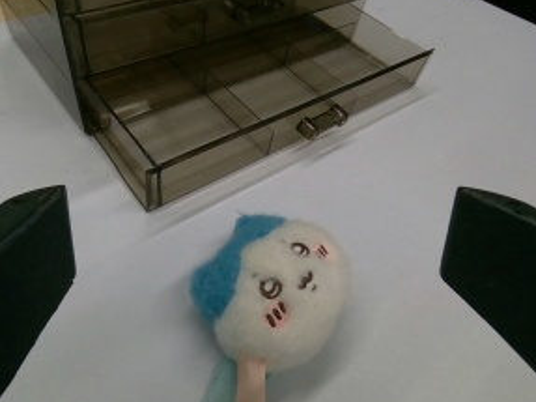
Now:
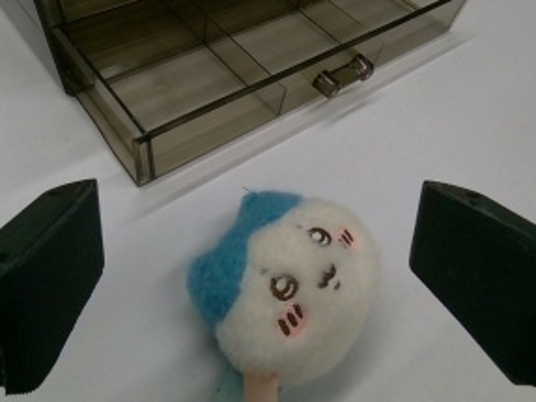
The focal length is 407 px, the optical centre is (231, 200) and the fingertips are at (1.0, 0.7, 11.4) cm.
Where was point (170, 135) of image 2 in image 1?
[176, 168]
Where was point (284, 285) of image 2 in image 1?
[271, 287]
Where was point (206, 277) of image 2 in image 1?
[207, 281]
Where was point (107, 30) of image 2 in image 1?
[121, 81]
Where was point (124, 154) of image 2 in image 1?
[135, 184]
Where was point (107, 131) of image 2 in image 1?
[120, 165]
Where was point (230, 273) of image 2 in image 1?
[227, 277]
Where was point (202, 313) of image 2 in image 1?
[203, 311]
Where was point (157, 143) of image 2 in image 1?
[166, 174]
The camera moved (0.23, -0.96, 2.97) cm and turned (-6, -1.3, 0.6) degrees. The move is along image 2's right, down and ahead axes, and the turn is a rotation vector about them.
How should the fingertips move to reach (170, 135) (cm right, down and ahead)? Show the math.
In image 1: (176, 168)
Lens distortion: small
Without the rotation = (176, 168) rotated by (6, 1.3, -0.6) degrees = (184, 125)
Disparity in x = 184 − 170 = 14 px
Pixels from centre = 184 − 231 = -47 px
Depth = (focal length × move right − pixels from centre × move ahead) / disparity = (407 × 0.23 − (-47) × 2.97) / 14 = (93.61 − (-139.59)) / 14 = 233.2 / 14 = 16.7 cm
Right of the camera = (x − centre x) × depth / focal length = (170 − 231) × 16.7 / 407 = -2.5 cm
Down from the camera = (y − centre y) × depth / focal length = (135 − 200) × 16.7 / 407 = -2.7 cm
Offset = (right, down, depth) − fingertips = (-2.5, -2.7, 16.7) − (1.0, 0.7, 11.4) = (-3.5, -3.4, 5.3) cm
Between the fingers? no
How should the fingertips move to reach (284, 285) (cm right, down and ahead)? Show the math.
In image 1: (271, 287)
Lens distortion: small
Without the rotation = (271, 287) rotated by (6, 1.3, -0.6) degrees = (280, 243)
Disparity in y = 243 − 285 = -42 px
Pixels from centre = 243 − 200 = 43 px
Depth = (focal length × move down − pixels from centre × move ahead) / disparity = (407 × (-0.96) − 43 × 2.97) / (-42) = (-390.72 − 127.71) / (-42) = -518.43 / (-42) = 12.3 cm
Right of the camera = (x − centre x) × depth / focal length = (284 − 231) × 12.3 / 407 = 1.6 cm
Down from the camera = (y − centre y) × depth / focal length = (285 − 200) × 12.3 / 407 = 2.6 cm
Offset = (right, down, depth) − fingertips = (1.6, 2.6, 12.3) − (1.0, 0.7, 11.4) = (0.6, 1.9, 0.9) cm
Between the fingers? no
